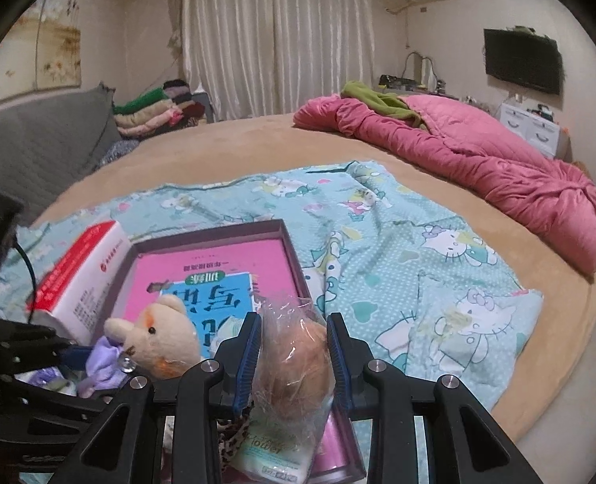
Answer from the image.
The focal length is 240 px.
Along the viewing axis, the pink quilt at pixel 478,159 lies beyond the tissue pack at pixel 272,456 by 0.342 metres.
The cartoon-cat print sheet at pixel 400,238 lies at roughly 0.319 metres from the camera.
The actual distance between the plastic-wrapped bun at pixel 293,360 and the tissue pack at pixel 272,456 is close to 0.076 metres.
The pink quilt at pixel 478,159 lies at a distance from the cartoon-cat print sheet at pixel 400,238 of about 0.374 metres.
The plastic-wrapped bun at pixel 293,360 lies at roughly 0.096 metres from the camera.
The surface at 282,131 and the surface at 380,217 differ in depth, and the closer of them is the surface at 380,217.
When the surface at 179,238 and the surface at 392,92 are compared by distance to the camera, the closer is the surface at 179,238.
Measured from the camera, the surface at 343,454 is 0.120 metres away.
